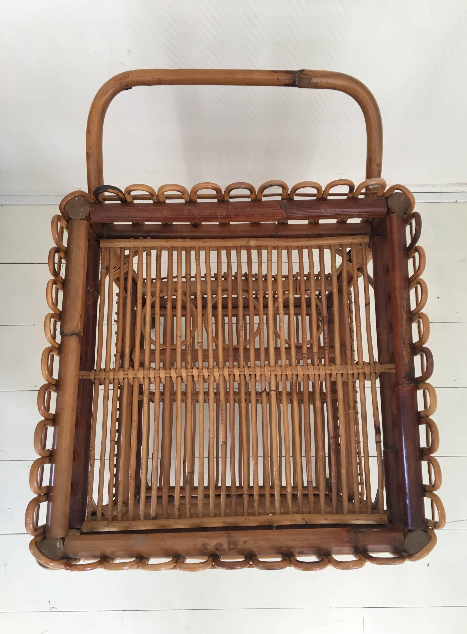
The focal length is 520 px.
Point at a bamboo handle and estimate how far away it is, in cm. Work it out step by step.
Position in the image: (231, 78)
Edge pixels: (91, 106), (372, 99)
Size in pixels = √((372 − 91)² + (106 − 99)²) = 281 px
Physical size ≈ 41.6 cm
Distance from the camera = focal length × physical size ÷ size in pixels = 520 × 41.6 ÷ 281 = 77.0 cm
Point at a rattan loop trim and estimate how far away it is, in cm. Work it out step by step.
Position in the image: (43, 400)
Edge pixels: (45, 383), (45, 418)
Size in pixels = 418 − 383 = 35 px
Physical size ≈ 4.6 cm
Distance from the camera = focal length × physical size ÷ size in pixels = 520 × 4.6 ÷ 35 = 68.3 cm
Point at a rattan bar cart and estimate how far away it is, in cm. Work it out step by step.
Position in the image: (235, 370)
Edge pixels: (212, 568), (269, 73)
Size in pixels = √((269 − 212)² + (568 − 73)²) = 498 px
Physical size ≈ 73.3 cm
Distance from the camera = focal length × physical size ÷ size in pixels = 520 × 73.3 ÷ 498 = 76.5 cm
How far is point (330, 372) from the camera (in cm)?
75.9
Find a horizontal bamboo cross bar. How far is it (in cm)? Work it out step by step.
Position in the image: (238, 541)
Edge pixels: (63, 549), (403, 539)
Size in pixels = √((403 − 63)² + (549 − 539)²) = 340 px
Physical size ≈ 43.5 cm
Distance from the camera = focal length × physical size ÷ size in pixels = 520 × 43.5 ÷ 340 = 66.5 cm
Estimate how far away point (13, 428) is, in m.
1.125
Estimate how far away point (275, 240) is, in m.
0.796
